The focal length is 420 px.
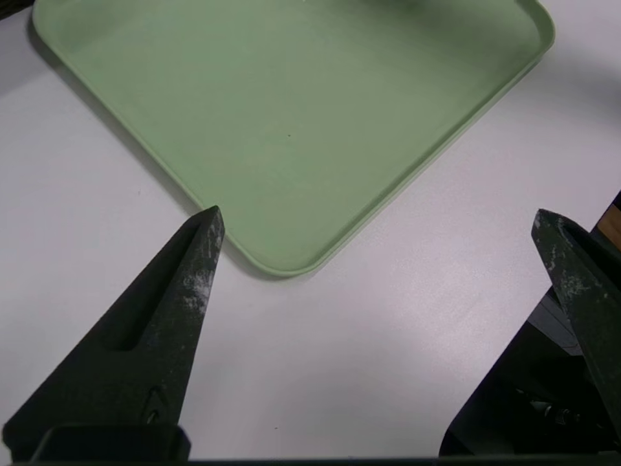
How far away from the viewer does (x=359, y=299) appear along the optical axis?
0.292 m

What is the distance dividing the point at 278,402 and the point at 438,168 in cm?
21.4

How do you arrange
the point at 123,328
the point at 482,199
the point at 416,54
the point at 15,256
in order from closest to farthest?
the point at 123,328 → the point at 15,256 → the point at 482,199 → the point at 416,54

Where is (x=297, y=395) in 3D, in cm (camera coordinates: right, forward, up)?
(-0.8, 26.7, -10.4)

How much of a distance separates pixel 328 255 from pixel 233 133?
11.3 cm

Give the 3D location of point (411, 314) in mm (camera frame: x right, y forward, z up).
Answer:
(73, 295, -58)

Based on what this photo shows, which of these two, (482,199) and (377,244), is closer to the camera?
(377,244)

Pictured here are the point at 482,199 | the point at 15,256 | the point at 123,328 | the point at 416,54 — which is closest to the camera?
the point at 123,328

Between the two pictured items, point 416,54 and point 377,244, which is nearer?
point 377,244

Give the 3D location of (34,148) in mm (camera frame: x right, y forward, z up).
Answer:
(-178, 286, 55)

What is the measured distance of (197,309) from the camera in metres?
0.103

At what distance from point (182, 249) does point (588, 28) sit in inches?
19.63

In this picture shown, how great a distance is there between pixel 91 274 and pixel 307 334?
0.460 ft

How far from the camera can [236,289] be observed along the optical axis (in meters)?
0.281

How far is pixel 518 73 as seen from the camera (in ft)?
1.218

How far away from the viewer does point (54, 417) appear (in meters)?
0.066

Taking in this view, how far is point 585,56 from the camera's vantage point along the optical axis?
0.400 metres

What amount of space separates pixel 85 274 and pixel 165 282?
0.675ft

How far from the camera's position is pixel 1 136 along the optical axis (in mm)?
285

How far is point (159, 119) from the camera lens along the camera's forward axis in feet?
0.996

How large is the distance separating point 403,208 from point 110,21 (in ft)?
0.847

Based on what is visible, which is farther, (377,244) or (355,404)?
(377,244)

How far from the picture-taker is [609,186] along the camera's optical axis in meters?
0.359
